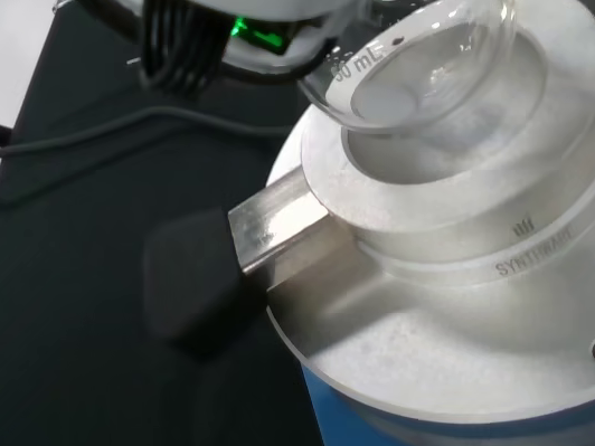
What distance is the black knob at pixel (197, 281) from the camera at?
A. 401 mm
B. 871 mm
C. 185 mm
C. 185 mm
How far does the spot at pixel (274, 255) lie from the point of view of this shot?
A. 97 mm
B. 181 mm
B. 181 mm
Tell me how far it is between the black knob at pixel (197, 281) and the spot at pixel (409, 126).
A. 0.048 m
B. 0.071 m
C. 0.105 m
B. 0.071 m
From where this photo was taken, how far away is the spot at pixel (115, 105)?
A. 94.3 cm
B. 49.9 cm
B. 49.9 cm
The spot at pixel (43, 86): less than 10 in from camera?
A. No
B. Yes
A. No
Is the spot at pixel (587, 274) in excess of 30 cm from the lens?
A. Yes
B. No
B. No
